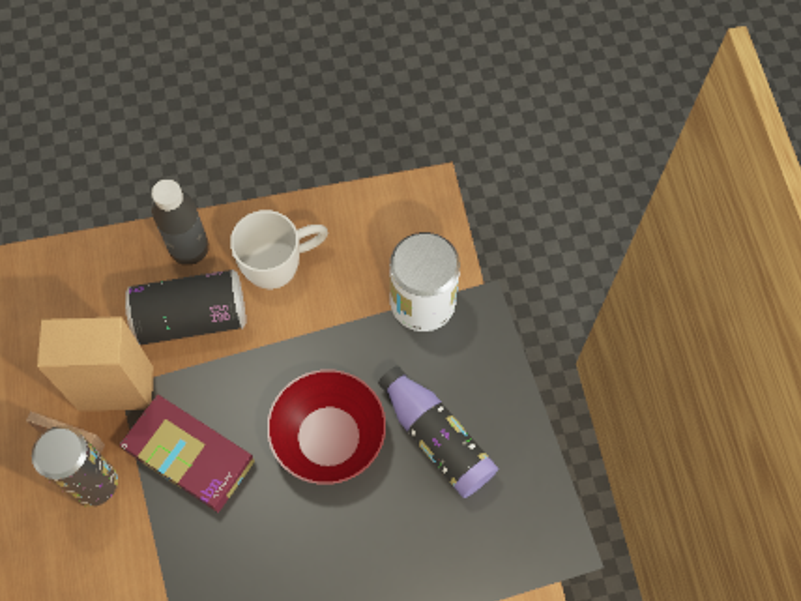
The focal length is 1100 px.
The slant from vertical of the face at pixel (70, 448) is 89°.
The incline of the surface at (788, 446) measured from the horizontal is 90°.
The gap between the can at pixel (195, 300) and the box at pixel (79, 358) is 16 mm.
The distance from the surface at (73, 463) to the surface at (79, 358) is 102 mm.
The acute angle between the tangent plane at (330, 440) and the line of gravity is 90°.
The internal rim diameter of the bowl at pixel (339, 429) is 121 mm.
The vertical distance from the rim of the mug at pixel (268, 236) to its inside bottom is 56 mm.
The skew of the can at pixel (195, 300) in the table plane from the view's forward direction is 79°.
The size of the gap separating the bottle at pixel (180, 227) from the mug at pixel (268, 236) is 38 mm.
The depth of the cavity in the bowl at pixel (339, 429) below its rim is 41 mm.
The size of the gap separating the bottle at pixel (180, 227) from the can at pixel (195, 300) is 33 mm.
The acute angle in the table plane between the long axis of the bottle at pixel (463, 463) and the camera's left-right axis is 51°.
